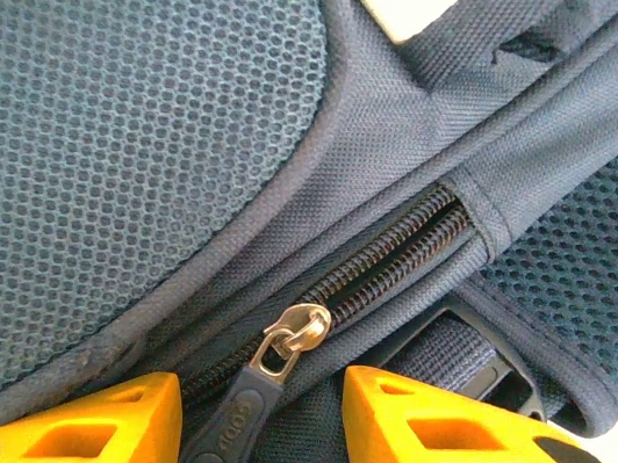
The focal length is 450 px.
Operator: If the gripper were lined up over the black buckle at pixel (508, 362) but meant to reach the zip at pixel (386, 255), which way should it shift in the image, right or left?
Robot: left
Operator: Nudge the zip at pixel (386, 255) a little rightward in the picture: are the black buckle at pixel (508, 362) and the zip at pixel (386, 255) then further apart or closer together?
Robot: closer together
